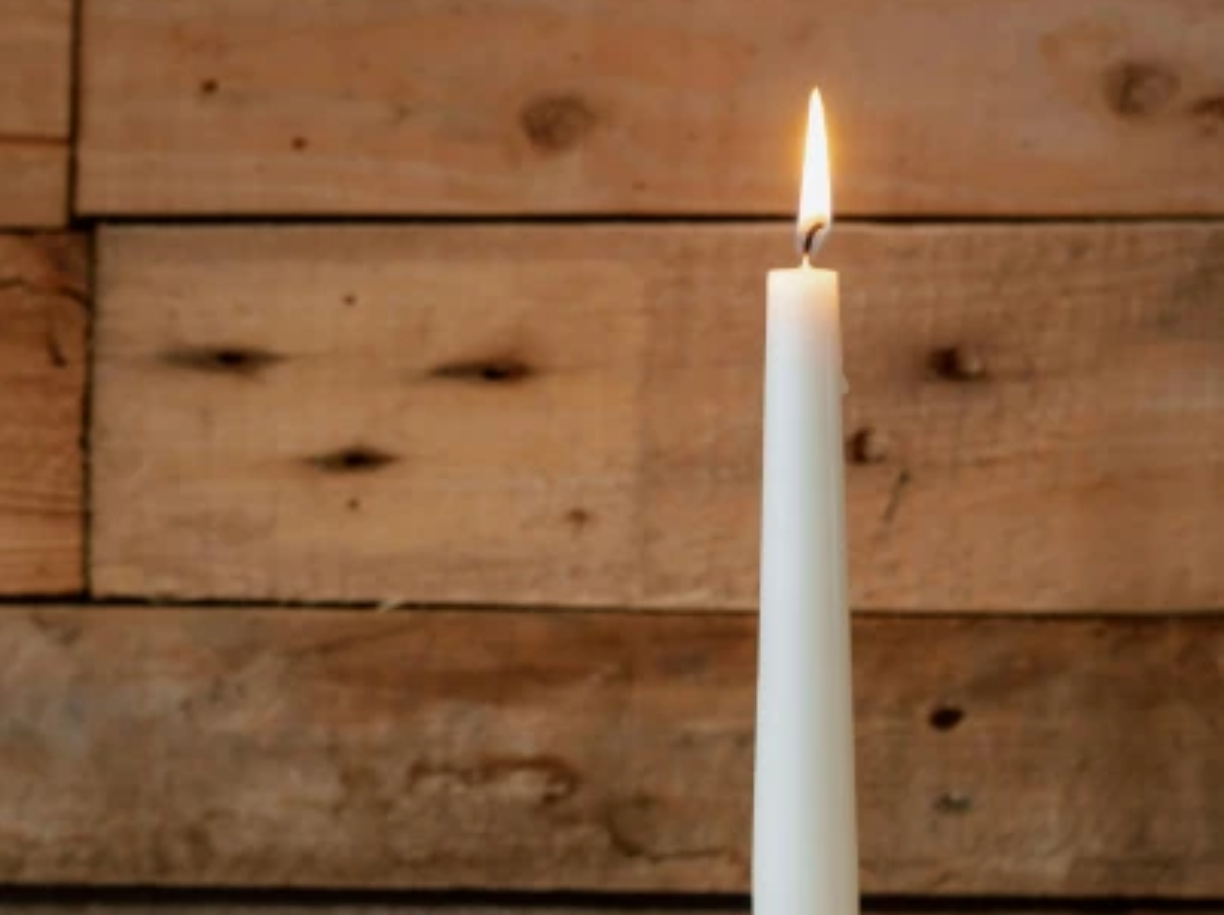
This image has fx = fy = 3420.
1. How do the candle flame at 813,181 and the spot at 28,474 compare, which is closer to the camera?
The candle flame at 813,181
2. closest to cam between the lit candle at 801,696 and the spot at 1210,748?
The lit candle at 801,696
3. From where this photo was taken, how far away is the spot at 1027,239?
42.7 inches
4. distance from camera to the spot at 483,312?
42.6 inches
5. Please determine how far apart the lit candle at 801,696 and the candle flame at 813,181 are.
5.3 inches
